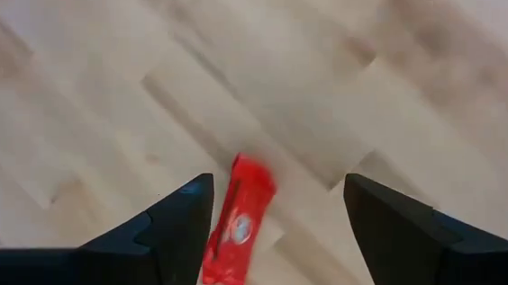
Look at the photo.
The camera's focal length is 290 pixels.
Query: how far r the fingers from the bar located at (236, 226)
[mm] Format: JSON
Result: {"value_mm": 100}
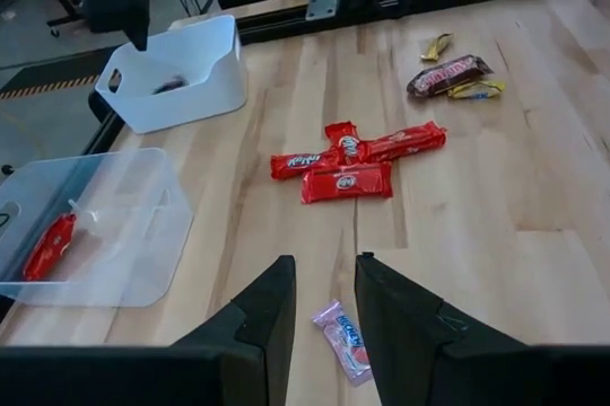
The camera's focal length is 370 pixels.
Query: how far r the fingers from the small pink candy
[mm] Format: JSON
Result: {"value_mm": 185}
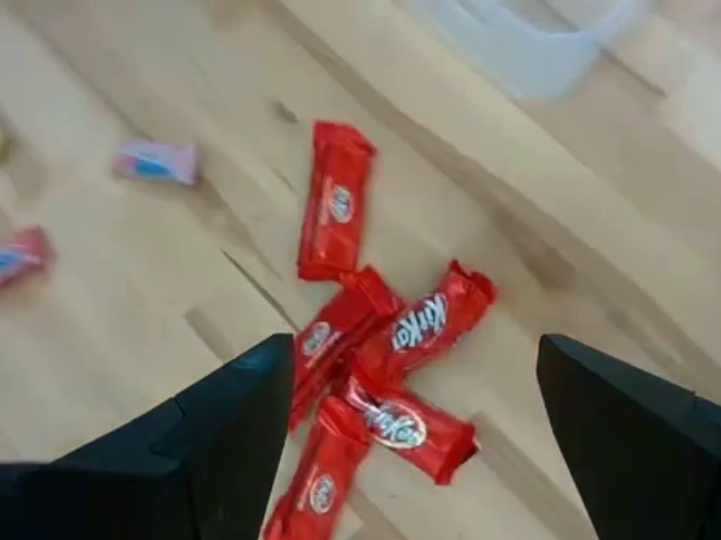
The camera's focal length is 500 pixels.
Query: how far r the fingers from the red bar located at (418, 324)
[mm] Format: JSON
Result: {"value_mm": 142}
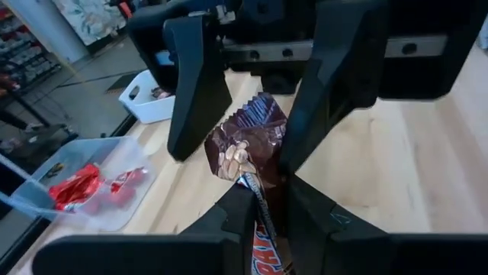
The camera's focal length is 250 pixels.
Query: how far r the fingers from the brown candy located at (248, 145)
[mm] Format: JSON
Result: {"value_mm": 24}
